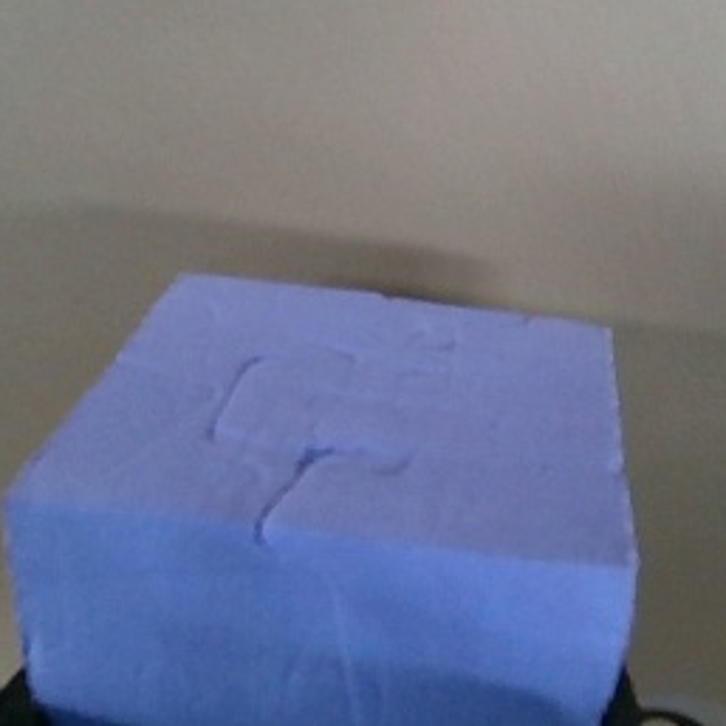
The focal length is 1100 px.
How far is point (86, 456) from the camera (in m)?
0.11
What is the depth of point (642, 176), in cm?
18.8
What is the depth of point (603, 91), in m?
0.18
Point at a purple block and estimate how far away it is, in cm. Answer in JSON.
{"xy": [326, 540], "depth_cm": 10.4}
